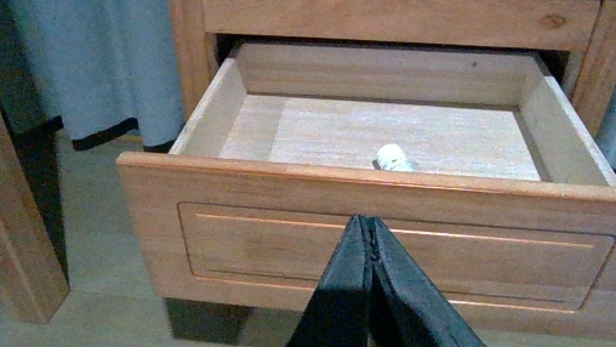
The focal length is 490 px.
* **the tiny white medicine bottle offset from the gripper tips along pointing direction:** 32 centimeters
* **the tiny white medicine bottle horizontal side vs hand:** right
